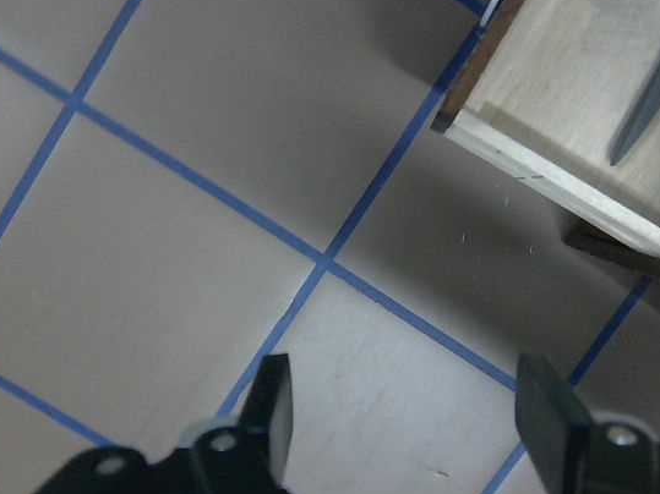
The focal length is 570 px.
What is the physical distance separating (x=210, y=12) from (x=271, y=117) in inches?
3.82

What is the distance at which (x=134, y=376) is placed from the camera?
477mm

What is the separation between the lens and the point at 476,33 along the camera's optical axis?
452 mm

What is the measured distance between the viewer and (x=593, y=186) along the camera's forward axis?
13.25 inches

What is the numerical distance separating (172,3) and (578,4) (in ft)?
1.012

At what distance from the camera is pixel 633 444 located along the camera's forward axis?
9.6 centimetres

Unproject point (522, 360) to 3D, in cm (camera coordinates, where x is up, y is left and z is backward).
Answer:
(-2.9, -4.9, -14.1)

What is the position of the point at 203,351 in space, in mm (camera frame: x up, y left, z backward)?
(-86, 103, -474)

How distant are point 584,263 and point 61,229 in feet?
1.411

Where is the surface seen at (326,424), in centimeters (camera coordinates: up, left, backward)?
(-14.9, 0.3, -47.9)

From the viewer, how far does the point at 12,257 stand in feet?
1.562

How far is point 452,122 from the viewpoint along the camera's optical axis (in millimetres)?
320

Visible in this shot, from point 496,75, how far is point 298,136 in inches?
7.18

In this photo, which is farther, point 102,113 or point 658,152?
point 102,113

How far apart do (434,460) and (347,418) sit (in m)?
0.082

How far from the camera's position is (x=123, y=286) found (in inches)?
18.53

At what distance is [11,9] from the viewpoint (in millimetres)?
461

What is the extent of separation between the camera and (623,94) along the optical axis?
33.1 cm

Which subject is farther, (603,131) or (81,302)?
(81,302)

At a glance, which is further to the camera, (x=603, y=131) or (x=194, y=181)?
(x=194, y=181)

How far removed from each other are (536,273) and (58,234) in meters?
0.394
